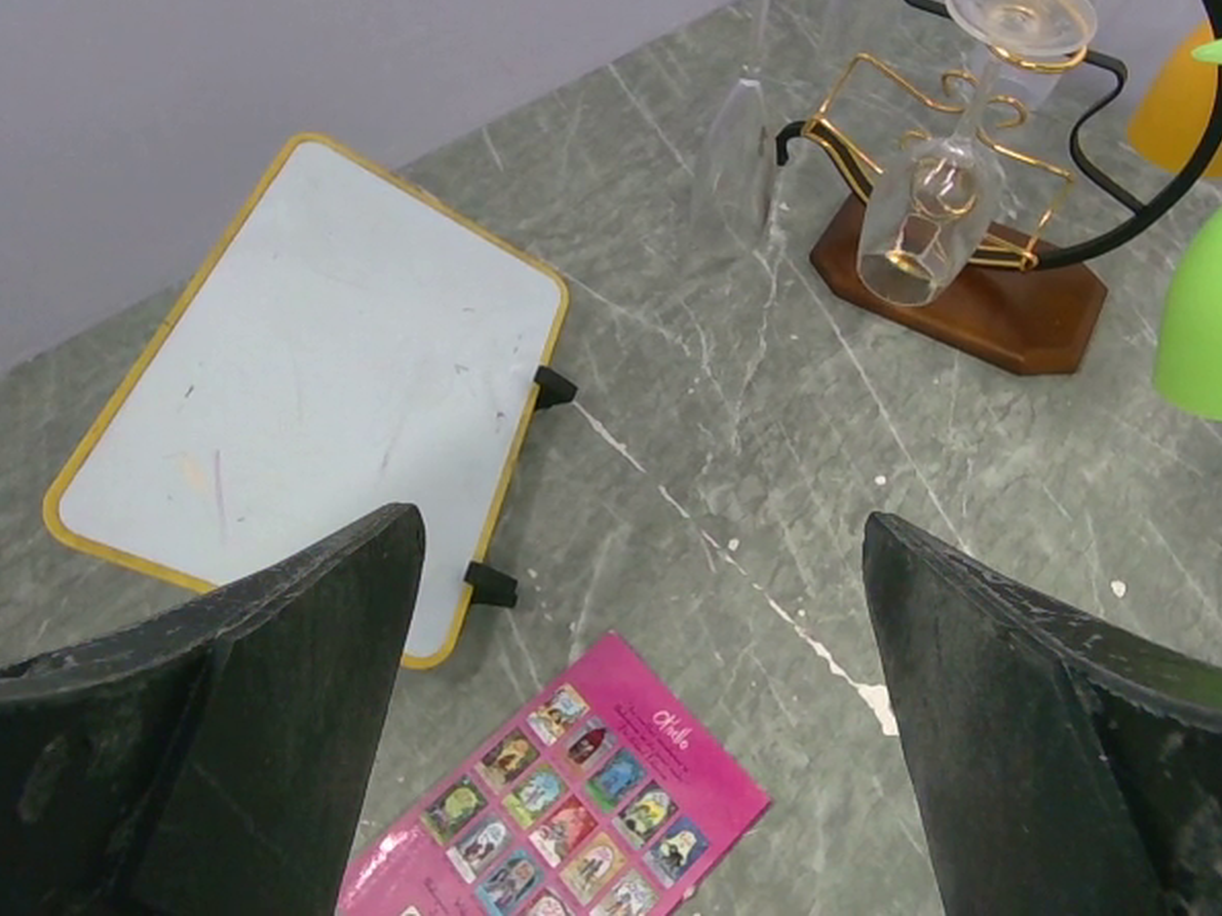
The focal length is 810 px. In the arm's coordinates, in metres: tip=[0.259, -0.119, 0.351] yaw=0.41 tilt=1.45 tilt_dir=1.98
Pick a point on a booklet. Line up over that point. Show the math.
Booklet: pixel (602, 802)
Spot straight below the gripper: (658, 806)
Gap right in the picture ~ -0.031 m
Gap up in the picture ~ 0.001 m
Picture right, in the arm's axes = (cos(yaw), sin(yaw)) = (cos(0.41), sin(0.41)) = (0.917, 0.399)
Picture up, in the arm's axes = (-sin(yaw), cos(yaw)) = (-0.399, 0.917)
Move = gap right * picture right + gap up * picture up = -0.031 * (0.917, 0.399) + 0.001 * (-0.399, 0.917) = (-0.029, -0.011) m
New position = tip + move = (0.259, -0.119) + (-0.029, -0.011) = (0.230, -0.130) m
Length of the move = sqrt((-0.029)**2 + (-0.011)**2) = 0.031 m
Already lined up (within 0.02 m)? 0.031 >= 0.02, so no
